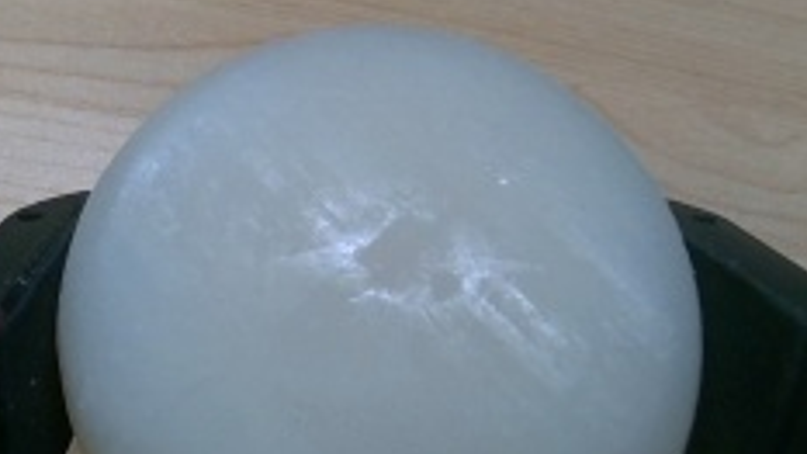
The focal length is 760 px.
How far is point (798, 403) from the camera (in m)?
0.068
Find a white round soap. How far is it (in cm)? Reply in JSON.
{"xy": [382, 337], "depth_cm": 6.6}
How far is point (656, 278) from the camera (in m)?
0.071
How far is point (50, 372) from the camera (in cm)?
8.0
